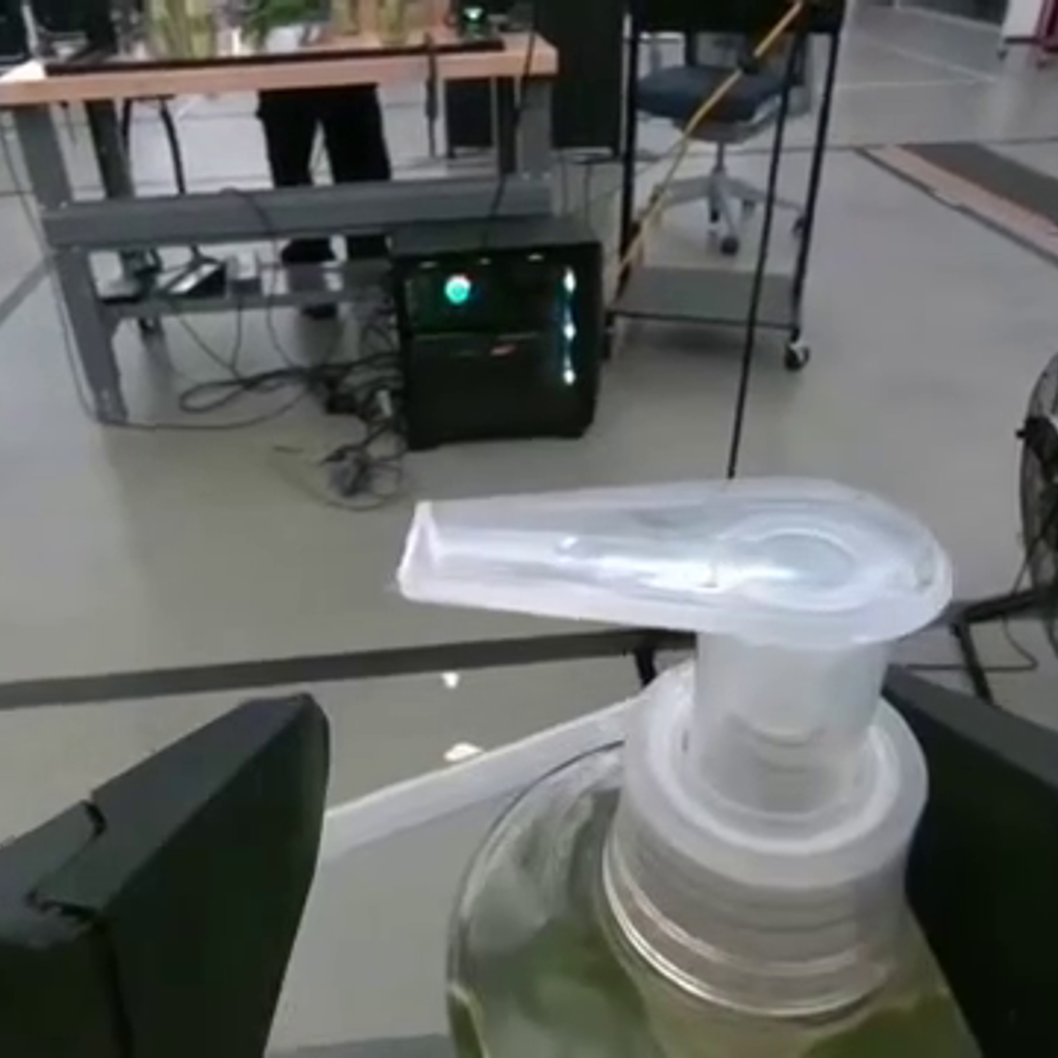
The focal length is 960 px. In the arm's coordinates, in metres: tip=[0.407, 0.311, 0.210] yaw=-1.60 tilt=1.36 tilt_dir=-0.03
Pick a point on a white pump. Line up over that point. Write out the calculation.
White pump: at (774, 780)
Where the gripper would land: (580, 704)
Error right in the picture ≈ 0.018 m
Error up in the picture ≈ -0.014 m
Picture right, in the arm's axes = (cos(yaw), sin(yaw)) = (cos(-1.60), sin(-1.60)) = (-0.029, -1.000)
Picture up, in the arm's axes = (-sin(yaw), cos(yaw)) = (1.000, -0.029)
Move = error right × picture right + error up × picture up = 0.018 × (-0.029, -1.000) + (-0.014) × (1.000, -0.029) = (-0.015, -0.018) m
New position = tip + move = (0.407, 0.311) + (-0.015, -0.018) = (0.392, 0.293) m
Length of the move = √((-0.015)² + (-0.018)²) = 0.023 m
Lined up before moving (within 0.02 m)? 0.023 ≥ 0.02, so no
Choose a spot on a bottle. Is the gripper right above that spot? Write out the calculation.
Bottle: at (683, 927)
Where the gripper would land: (580, 704)
Error right in the picture ≈ 0.010 m
Error up in the picture ≈ -0.021 m
Picture right, in the arm's axes = (cos(yaw), sin(yaw)) = (cos(-1.60), sin(-1.60)) = (-0.029, -1.000)
Picture up, in the arm's axes = (-sin(yaw), cos(yaw)) = (1.000, -0.029)
Move = error right × picture right + error up × picture up = 0.010 × (-0.029, -1.000) + (-0.021) × (1.000, -0.029) = (-0.021, -0.009) m
New position = tip + move = (0.407, 0.311) + (-0.021, -0.009) = (0.386, 0.302) m
Length of the move = √((-0.021)² + (-0.009)²) = 0.023 m
Lined up (within 0.02 m)? 0.023 ≥ 0.02, so no
